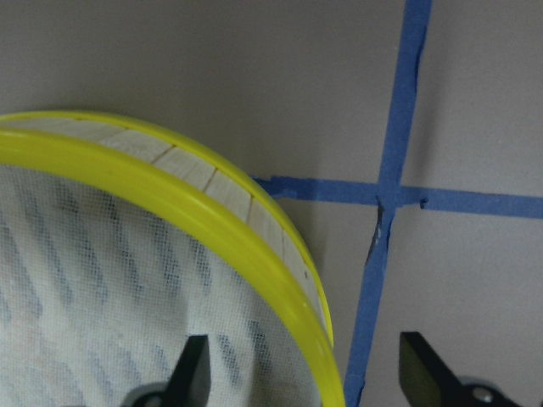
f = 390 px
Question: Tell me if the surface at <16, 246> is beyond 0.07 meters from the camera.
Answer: yes

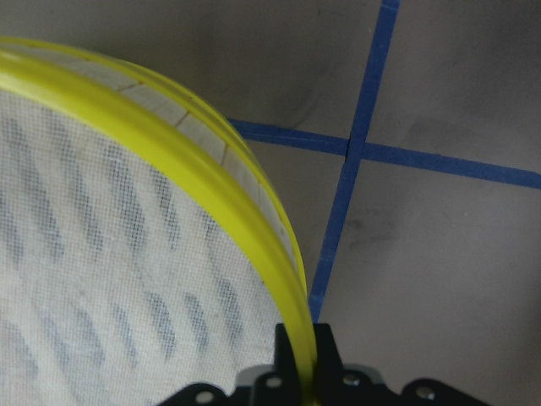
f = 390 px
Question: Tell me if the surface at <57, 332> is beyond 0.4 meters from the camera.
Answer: no

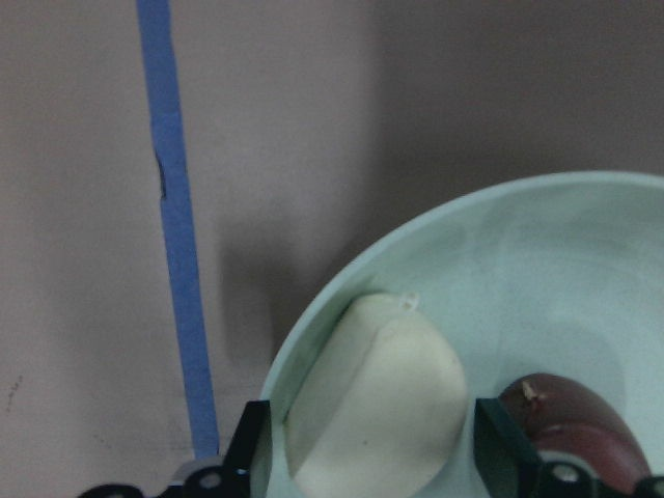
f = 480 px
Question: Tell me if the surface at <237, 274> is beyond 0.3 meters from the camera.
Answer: no

